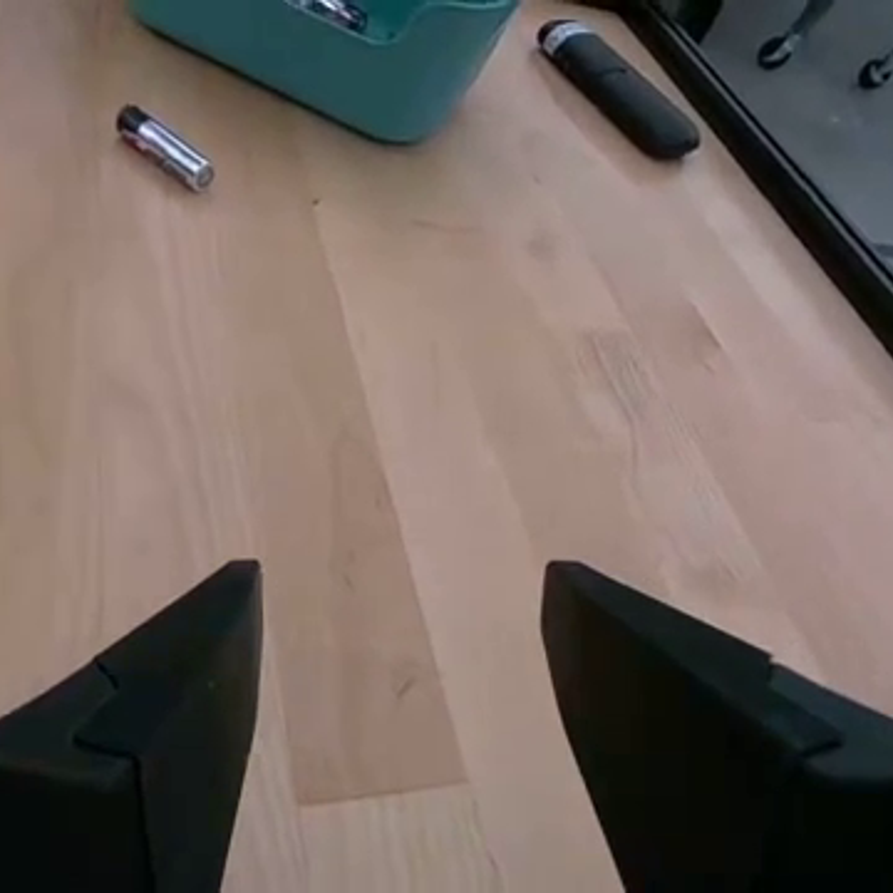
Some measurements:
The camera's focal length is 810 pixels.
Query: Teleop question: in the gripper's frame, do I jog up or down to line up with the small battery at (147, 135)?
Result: Up.
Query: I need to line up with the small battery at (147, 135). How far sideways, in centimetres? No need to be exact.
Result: Left: 9cm.
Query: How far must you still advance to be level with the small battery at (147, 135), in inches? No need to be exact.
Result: 11in.
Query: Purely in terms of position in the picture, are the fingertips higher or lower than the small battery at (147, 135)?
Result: Lower.
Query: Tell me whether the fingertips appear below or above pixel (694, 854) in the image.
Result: Above.
